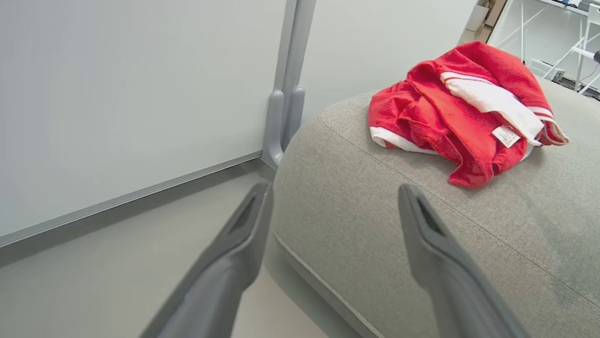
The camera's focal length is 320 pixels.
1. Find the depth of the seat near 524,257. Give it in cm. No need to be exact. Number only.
32
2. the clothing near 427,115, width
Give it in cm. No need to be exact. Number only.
19
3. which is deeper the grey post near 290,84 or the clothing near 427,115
grey post
